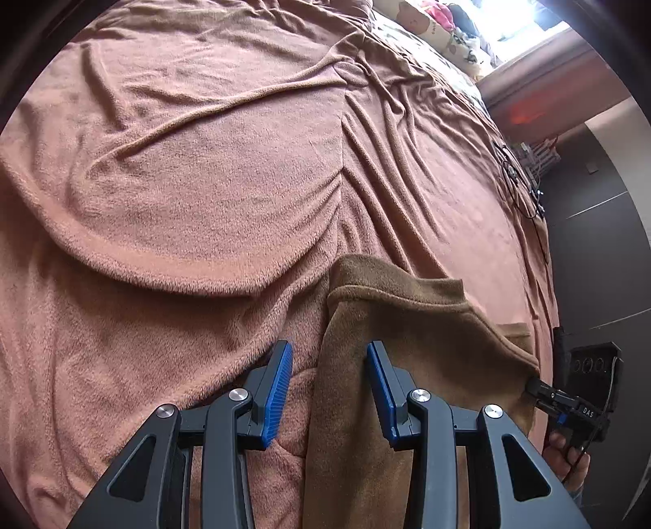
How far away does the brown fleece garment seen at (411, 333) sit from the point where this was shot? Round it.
It's 0.14 m away.
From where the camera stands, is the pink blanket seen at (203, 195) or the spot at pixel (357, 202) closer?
The pink blanket seen at (203, 195) is in front.
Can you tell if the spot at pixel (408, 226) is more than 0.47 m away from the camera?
No.
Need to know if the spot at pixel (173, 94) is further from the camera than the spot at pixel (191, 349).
Yes.
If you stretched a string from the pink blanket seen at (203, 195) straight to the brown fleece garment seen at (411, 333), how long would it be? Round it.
About 0.14 m.
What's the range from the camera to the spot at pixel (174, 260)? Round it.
Around 0.10 m.
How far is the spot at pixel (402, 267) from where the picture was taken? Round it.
Looks like 0.18 m.
